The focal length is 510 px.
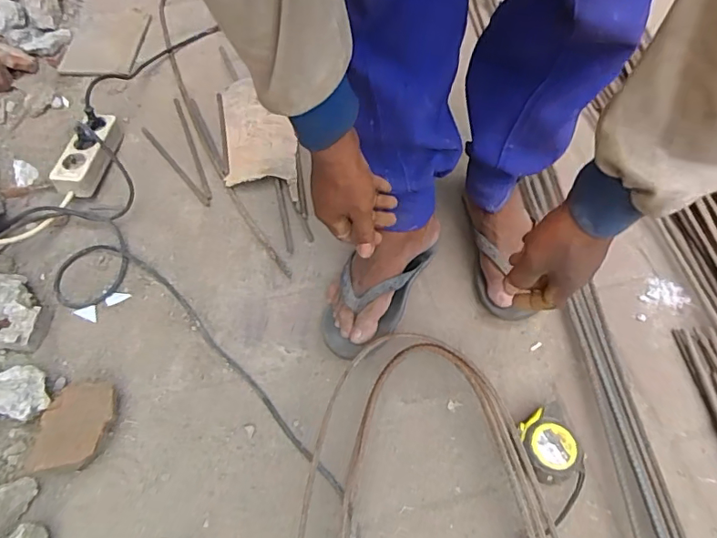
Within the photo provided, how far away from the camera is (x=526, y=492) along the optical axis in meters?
0.562

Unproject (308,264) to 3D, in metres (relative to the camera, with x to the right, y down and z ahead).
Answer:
(-0.076, -0.007, 0.764)

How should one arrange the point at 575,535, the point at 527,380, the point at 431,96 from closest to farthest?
the point at 431,96, the point at 575,535, the point at 527,380

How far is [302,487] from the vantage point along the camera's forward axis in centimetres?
61.0

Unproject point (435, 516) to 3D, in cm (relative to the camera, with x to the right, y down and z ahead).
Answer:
(8.9, 28.6, 59.7)

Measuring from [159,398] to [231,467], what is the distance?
0.135m

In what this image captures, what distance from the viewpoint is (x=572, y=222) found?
422 mm

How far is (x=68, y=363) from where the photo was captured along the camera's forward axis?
0.681 metres

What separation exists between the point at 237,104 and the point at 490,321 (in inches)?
22.47

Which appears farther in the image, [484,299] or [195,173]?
[195,173]

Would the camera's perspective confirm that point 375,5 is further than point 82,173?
No

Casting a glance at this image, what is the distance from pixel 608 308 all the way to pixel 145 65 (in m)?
0.893

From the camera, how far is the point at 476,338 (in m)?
0.708

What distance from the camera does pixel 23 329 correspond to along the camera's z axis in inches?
26.00

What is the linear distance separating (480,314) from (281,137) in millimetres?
434

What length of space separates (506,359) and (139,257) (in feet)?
1.795

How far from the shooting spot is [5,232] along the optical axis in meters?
0.750

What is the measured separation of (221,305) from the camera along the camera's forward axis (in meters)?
0.730

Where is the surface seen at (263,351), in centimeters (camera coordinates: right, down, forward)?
(-13.0, 11.4, 69.6)

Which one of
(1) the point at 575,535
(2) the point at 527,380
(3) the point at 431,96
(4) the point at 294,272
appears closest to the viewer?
(3) the point at 431,96

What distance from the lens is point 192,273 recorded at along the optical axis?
751 millimetres

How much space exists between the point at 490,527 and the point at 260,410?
1.002 ft

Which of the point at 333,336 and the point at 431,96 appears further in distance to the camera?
the point at 333,336
